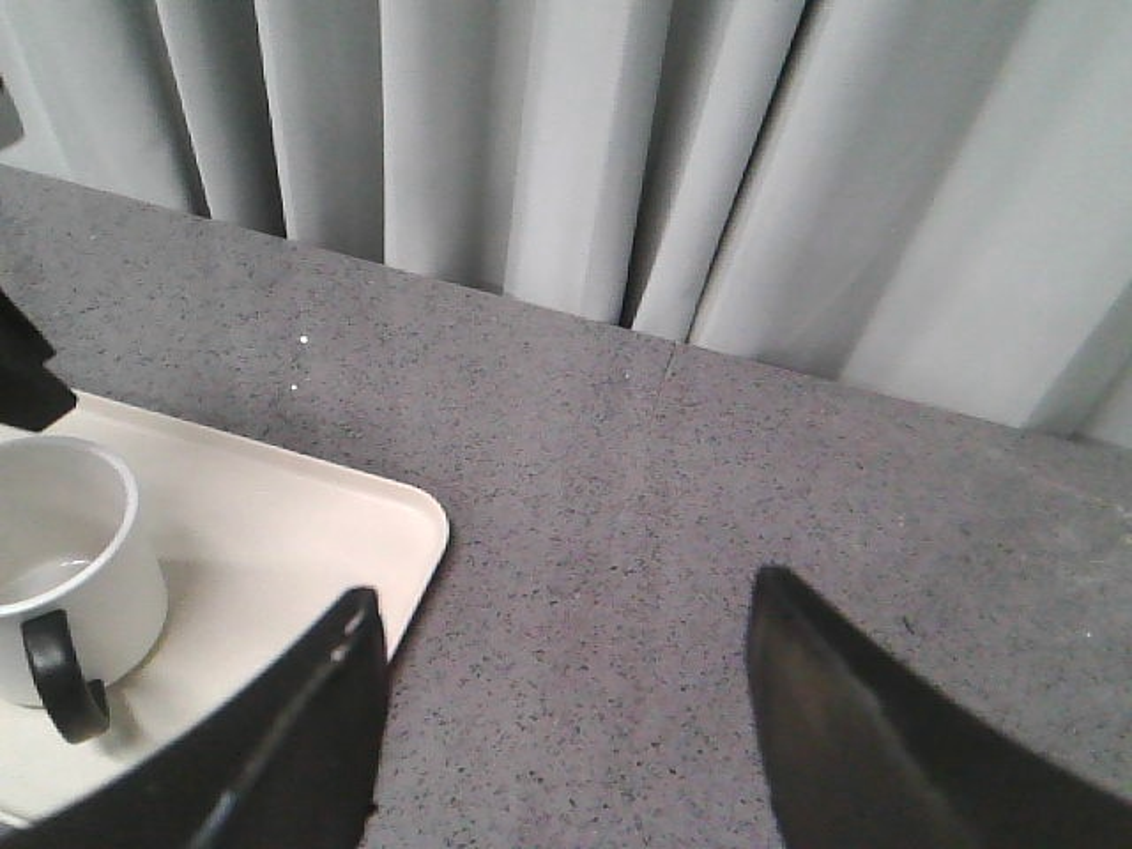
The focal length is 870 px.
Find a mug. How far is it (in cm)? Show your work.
Pixel: (84, 602)
Edge pixels: (84, 441), (84, 738)
Apparent size = 738 - 441 = 297 px
Actual size: about 12.8 cm
Distance from the camera = focal length * actual size / apparent size = 870 * 12.8 / 297 = 37.5 cm
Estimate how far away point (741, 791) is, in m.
0.403
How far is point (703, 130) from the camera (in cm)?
52.3
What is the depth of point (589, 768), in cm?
40.3
